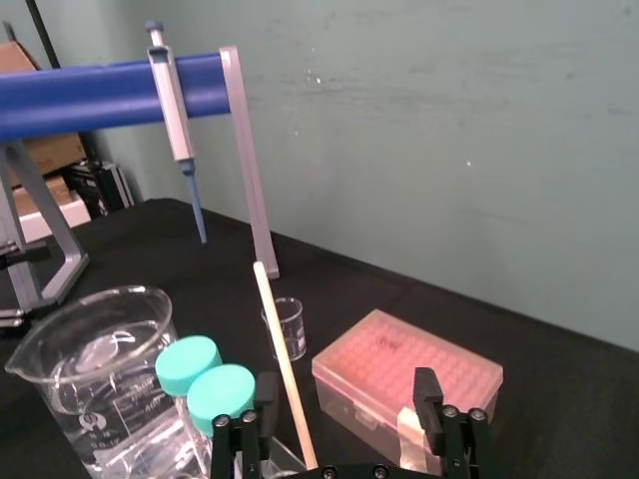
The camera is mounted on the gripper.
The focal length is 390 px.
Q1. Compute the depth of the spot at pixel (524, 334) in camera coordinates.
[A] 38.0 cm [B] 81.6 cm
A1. A

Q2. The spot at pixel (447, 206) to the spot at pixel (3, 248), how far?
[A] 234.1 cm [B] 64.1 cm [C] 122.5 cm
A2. B

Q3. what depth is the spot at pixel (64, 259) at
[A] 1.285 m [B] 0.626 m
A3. B

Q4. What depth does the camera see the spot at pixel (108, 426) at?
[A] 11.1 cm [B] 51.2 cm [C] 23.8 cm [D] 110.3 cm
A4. C

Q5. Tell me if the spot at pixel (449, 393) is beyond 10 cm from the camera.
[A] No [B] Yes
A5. B

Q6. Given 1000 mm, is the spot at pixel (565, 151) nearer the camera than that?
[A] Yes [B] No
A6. A

